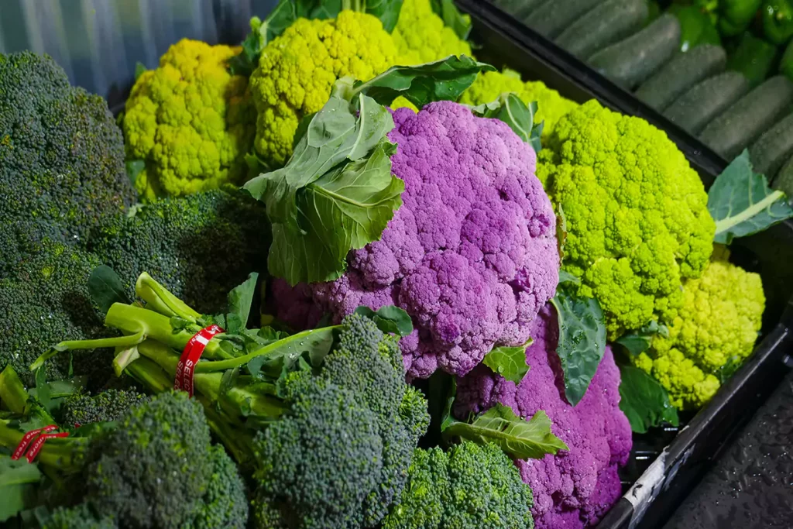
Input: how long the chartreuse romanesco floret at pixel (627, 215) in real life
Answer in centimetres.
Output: 16.4cm.
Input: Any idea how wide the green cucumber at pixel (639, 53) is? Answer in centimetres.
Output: 3.9cm.
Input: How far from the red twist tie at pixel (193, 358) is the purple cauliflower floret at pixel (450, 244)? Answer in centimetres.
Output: 16.7cm.
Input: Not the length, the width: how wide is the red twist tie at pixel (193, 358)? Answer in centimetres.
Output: 1.0cm.
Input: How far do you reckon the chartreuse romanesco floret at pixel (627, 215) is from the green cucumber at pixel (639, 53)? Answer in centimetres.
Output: 23.7cm.
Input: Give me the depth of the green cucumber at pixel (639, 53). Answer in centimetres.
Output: 76.4cm.
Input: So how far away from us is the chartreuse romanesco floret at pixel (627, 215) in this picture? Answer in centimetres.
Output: 59.4cm.
